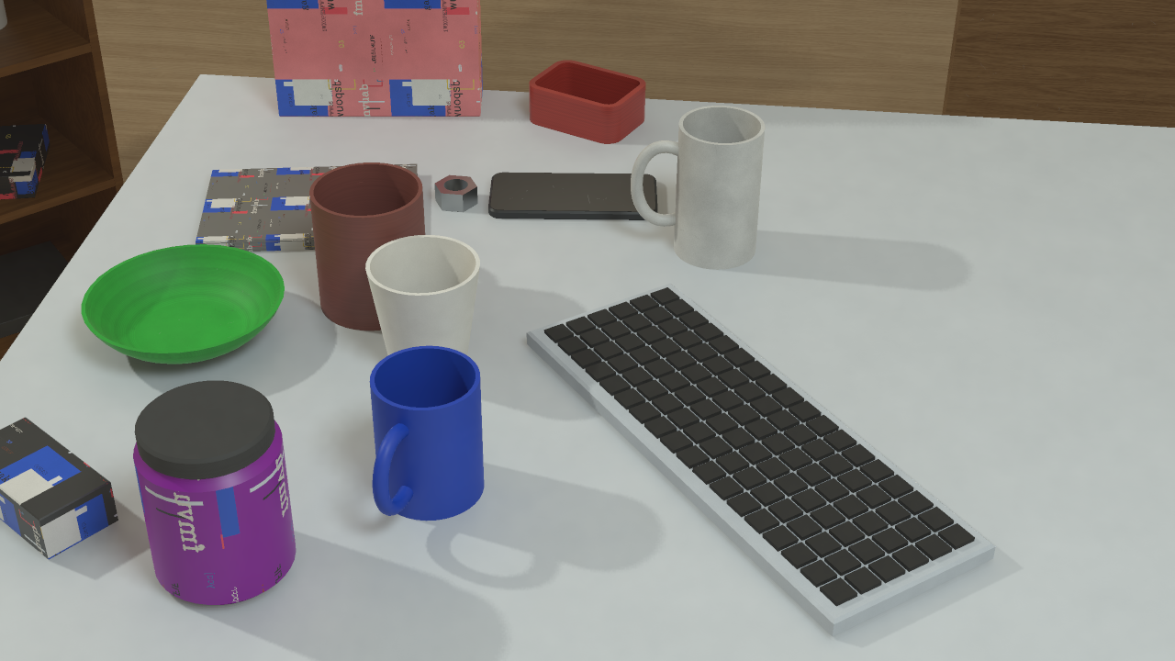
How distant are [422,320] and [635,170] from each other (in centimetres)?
24.6

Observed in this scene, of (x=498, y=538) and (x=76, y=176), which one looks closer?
(x=498, y=538)

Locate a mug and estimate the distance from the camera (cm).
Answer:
(710,185), 127.4 cm

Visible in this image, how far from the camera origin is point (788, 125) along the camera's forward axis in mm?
1525

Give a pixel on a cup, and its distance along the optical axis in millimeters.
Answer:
(424,274), 1208 millimeters

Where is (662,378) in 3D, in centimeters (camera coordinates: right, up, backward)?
(5.3, -3.4, -116.4)

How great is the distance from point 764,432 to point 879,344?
0.541 ft

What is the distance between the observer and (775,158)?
1472mm

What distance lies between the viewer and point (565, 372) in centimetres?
118.1

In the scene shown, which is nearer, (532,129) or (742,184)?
(742,184)

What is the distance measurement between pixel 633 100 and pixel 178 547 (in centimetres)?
69.0

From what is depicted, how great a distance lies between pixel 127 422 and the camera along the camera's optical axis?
1.144 metres

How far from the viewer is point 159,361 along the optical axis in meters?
1.170

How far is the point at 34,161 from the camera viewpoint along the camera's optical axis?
2301mm

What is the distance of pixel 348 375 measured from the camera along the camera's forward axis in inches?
46.95

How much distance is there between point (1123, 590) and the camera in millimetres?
1013

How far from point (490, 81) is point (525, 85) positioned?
6.9 centimetres

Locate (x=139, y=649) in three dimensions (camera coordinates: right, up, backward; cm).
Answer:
(-26.3, -18.8, -96.5)
